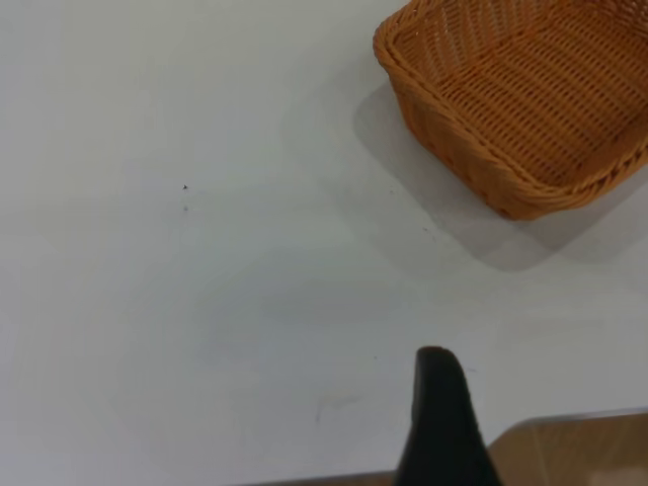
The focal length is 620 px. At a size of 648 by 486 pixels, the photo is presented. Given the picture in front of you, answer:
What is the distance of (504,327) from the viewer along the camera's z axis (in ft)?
1.455

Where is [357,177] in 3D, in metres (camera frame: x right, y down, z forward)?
(0.022, -0.059, 0.502)

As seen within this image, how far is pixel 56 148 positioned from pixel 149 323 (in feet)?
0.589

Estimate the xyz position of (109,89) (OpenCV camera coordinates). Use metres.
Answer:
(-0.191, -0.139, 0.541)

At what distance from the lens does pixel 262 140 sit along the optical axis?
51.9 cm

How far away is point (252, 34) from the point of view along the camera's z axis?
0.573 meters

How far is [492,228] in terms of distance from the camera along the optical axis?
480 millimetres

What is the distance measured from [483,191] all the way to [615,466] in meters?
0.207

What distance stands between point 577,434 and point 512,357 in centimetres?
6.3

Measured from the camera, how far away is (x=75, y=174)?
501mm

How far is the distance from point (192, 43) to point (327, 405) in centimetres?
35.2

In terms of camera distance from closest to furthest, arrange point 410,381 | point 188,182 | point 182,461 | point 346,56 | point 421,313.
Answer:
point 410,381, point 182,461, point 421,313, point 188,182, point 346,56

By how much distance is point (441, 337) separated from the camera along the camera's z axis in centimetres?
44.0

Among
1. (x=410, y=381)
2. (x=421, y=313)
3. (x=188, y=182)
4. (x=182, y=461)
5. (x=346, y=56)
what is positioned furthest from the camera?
(x=346, y=56)

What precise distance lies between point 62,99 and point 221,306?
242 mm

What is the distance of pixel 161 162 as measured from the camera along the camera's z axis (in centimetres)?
50.8

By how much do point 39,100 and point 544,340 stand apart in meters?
0.452

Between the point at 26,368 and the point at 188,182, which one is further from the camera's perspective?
the point at 188,182

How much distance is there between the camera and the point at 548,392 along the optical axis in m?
0.423

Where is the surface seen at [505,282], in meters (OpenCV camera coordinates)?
(0.129, 0.024, 0.460)

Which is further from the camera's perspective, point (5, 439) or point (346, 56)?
point (346, 56)

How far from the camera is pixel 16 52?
0.560 meters

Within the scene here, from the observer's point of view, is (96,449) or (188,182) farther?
(188,182)
